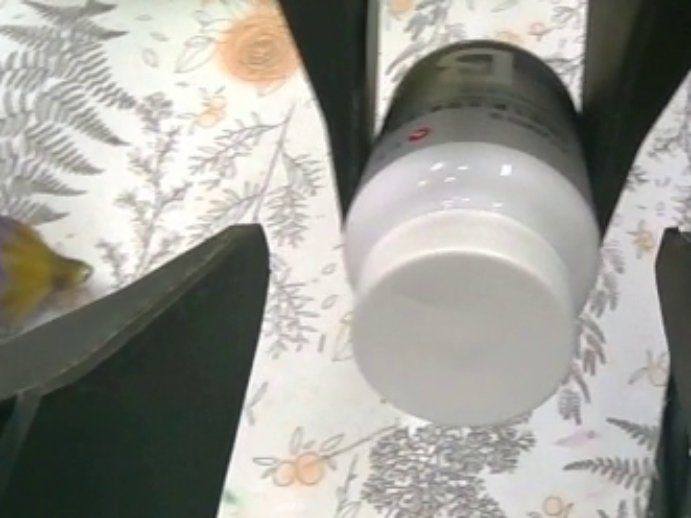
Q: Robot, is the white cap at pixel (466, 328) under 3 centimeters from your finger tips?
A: yes
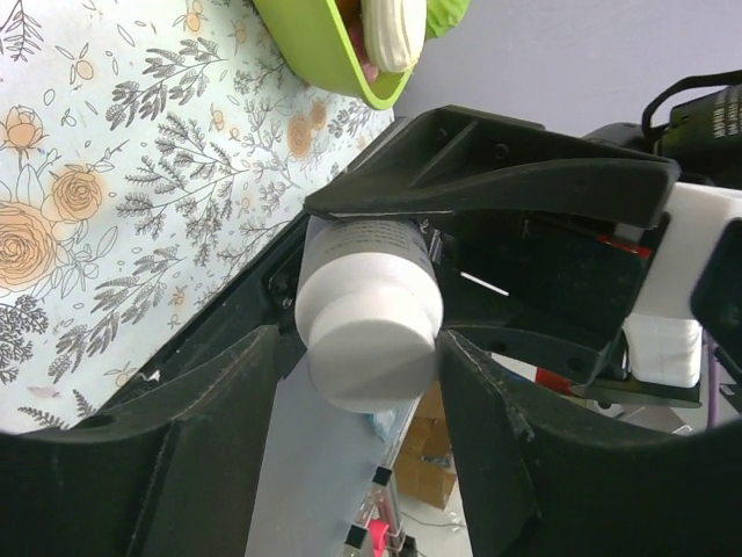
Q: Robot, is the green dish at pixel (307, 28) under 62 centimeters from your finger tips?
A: yes
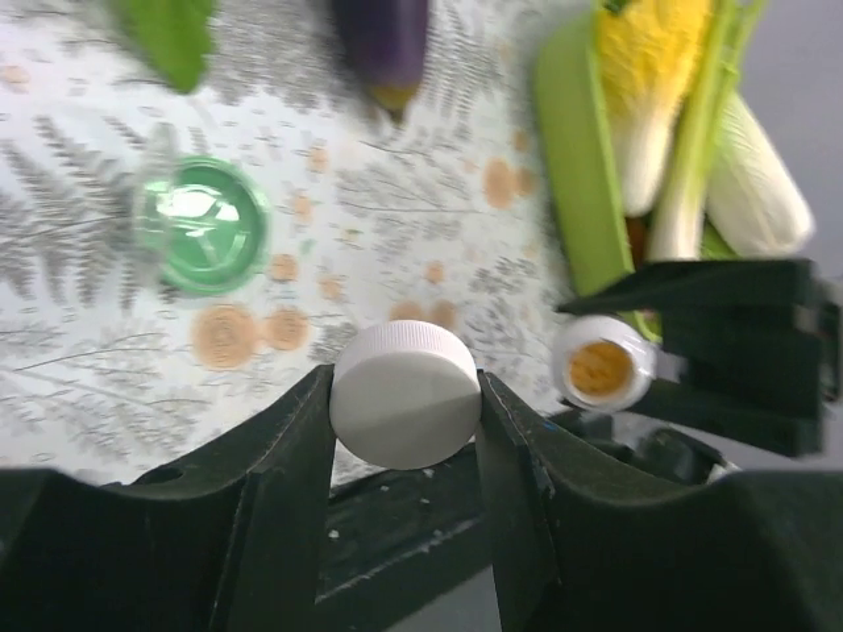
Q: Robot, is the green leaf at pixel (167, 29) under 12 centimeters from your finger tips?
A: no
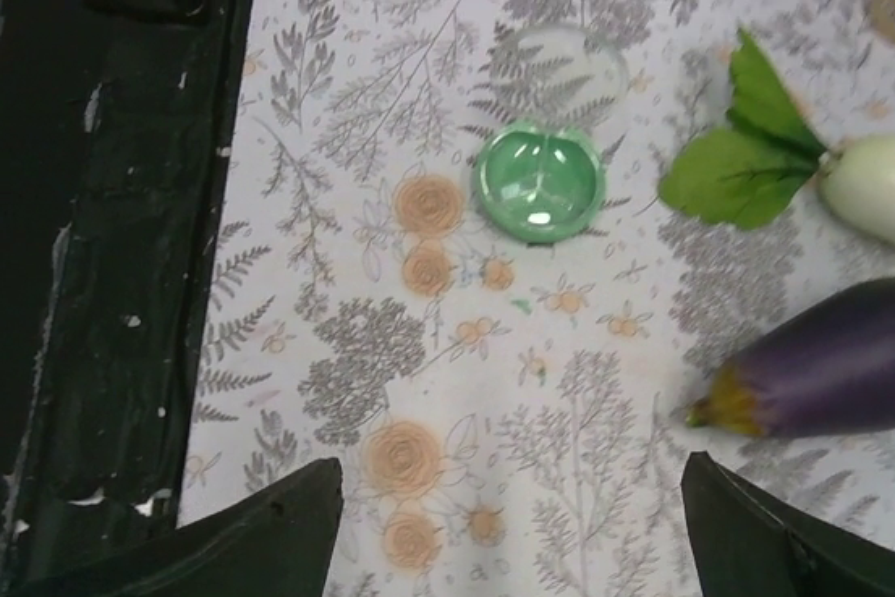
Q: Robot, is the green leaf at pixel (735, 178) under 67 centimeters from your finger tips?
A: yes
